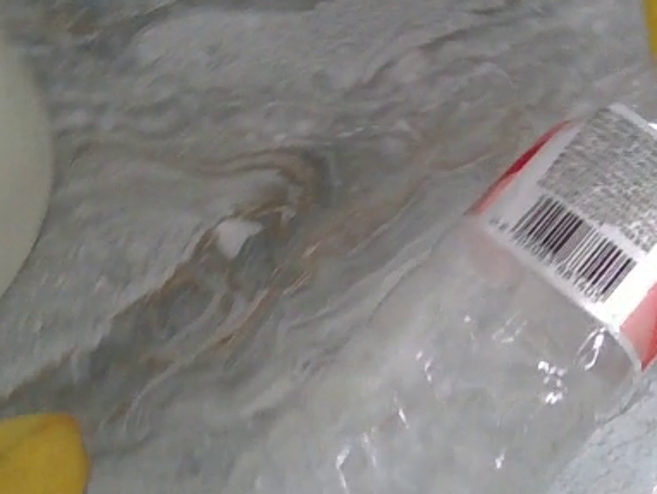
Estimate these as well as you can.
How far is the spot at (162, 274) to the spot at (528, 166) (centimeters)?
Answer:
21.1 cm
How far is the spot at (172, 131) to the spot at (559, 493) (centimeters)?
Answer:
25.6 cm
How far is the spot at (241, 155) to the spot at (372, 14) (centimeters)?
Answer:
11.4 cm
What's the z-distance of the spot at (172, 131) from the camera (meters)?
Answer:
0.356 m
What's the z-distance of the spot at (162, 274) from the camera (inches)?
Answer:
13.1 in
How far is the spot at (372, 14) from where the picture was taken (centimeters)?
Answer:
37.9 cm
